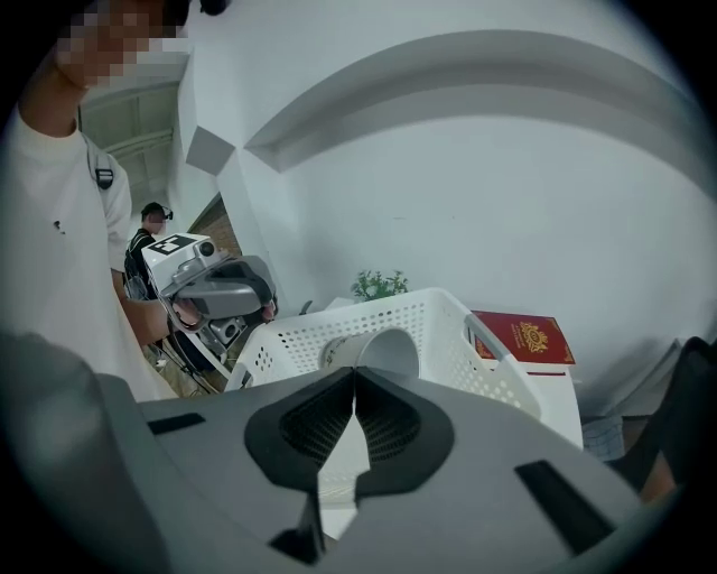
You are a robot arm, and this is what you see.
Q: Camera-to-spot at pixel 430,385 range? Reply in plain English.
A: That's 7.4 centimeters.
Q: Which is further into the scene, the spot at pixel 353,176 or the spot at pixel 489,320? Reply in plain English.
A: I'd go with the spot at pixel 353,176.
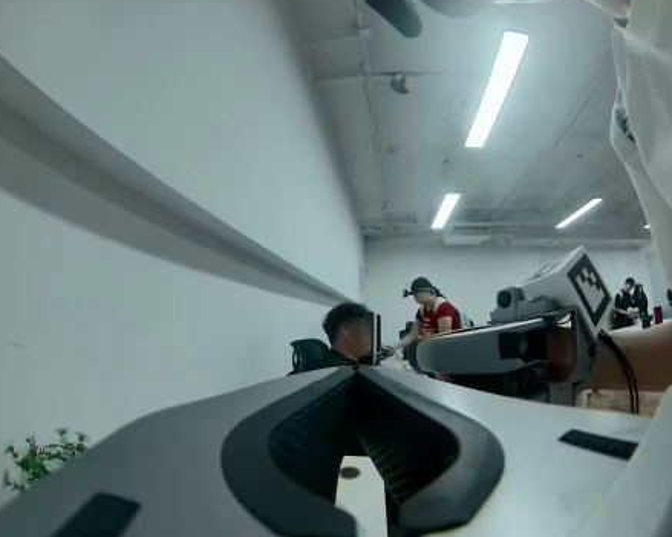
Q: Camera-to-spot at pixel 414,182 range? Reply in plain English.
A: That's 336.0 centimeters.
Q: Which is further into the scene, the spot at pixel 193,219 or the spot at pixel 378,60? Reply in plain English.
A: I'd go with the spot at pixel 378,60.
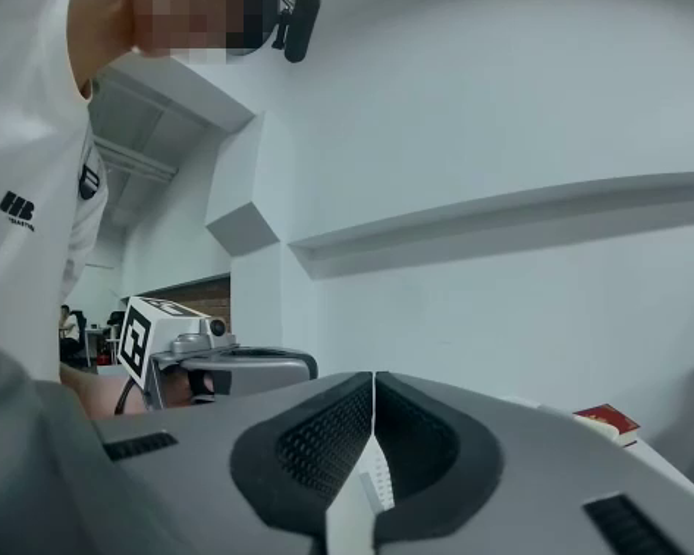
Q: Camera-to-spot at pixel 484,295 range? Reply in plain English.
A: That's 67.6 centimeters.
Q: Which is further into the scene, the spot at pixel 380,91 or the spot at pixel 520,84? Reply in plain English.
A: I'd go with the spot at pixel 380,91.
